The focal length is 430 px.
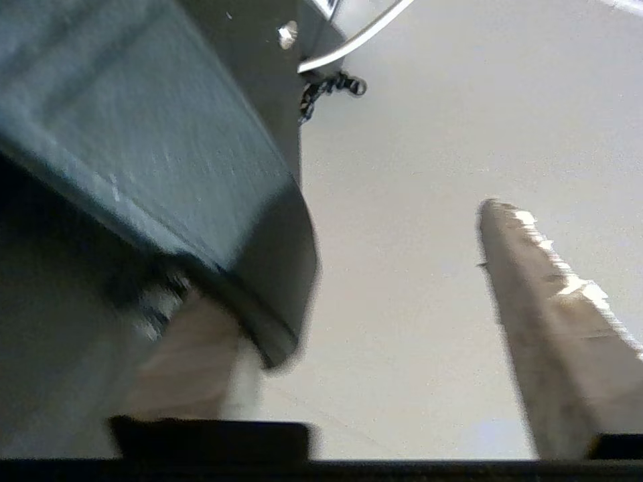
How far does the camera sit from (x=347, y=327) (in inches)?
20.11

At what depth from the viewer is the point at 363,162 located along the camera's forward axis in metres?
0.478

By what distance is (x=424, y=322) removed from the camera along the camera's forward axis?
19.41 inches

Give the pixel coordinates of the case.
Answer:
(118,167)

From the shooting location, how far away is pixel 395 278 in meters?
0.491

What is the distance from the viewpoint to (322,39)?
41.1cm

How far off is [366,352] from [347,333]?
3.2 cm

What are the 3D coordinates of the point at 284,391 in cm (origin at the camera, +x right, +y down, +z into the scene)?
(-4.6, 19.2, 55.0)

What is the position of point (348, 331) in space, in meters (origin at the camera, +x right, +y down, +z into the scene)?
(0.033, 0.107, 0.512)

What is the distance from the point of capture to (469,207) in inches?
18.42

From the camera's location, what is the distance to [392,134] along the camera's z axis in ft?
1.549

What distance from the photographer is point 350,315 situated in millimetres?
507
